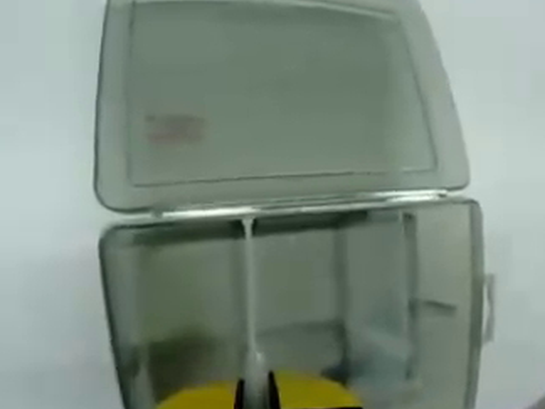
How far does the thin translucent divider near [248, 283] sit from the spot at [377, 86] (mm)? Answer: 120
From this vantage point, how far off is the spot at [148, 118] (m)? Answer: 0.135
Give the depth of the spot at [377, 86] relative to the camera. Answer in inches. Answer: 7.0
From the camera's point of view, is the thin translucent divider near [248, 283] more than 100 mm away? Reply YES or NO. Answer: YES
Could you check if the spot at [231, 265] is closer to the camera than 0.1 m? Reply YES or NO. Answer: NO
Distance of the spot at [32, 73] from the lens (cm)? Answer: 14.3
